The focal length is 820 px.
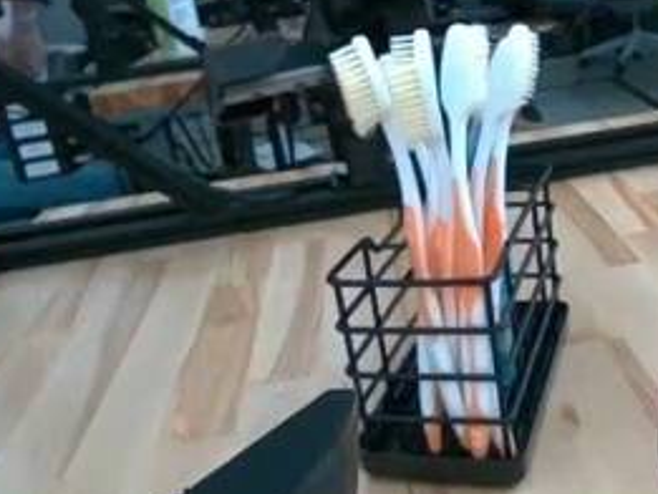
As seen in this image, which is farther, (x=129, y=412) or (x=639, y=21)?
(x=639, y=21)

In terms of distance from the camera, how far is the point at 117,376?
1.748 ft

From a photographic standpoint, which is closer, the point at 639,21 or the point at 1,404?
the point at 1,404

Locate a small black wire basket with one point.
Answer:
(447,361)

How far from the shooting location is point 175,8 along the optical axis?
1.99 metres

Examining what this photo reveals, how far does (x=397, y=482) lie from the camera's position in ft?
1.21

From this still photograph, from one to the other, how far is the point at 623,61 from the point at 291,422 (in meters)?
4.98

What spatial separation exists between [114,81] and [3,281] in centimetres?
112.2

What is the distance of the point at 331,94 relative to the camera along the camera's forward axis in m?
0.39

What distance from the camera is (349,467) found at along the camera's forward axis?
0.324 ft

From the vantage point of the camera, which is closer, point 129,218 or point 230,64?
point 230,64

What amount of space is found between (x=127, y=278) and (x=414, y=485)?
398 millimetres

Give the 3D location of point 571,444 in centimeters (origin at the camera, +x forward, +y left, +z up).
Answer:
(36.6, -11.3, -9.2)

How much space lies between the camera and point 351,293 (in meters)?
0.58

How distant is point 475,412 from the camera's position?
34.6 cm

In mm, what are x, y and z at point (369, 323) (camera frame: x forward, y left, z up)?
(529, -28, -50)

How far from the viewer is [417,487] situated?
363mm

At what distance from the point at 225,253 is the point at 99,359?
17.3 centimetres
